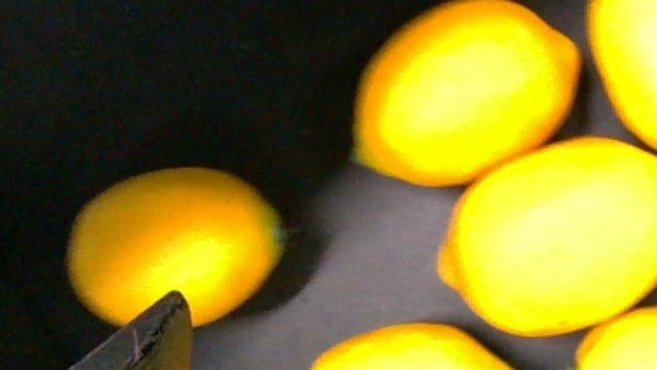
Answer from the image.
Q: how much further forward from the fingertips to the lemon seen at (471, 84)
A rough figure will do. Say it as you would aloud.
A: one hundred thirty-nine millimetres
